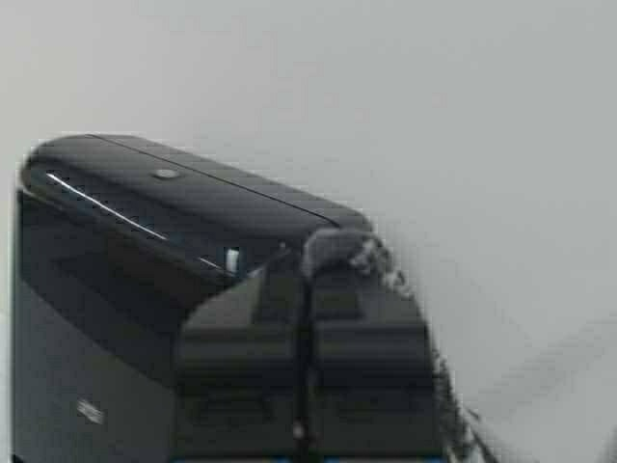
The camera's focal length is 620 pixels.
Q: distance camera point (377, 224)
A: Around 0.441 meters.
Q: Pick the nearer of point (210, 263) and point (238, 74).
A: Point (210, 263) is the nearer one.
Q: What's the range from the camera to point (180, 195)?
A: I'd say 0.374 meters.
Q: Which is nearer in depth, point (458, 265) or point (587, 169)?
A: Point (587, 169) is the nearer one.
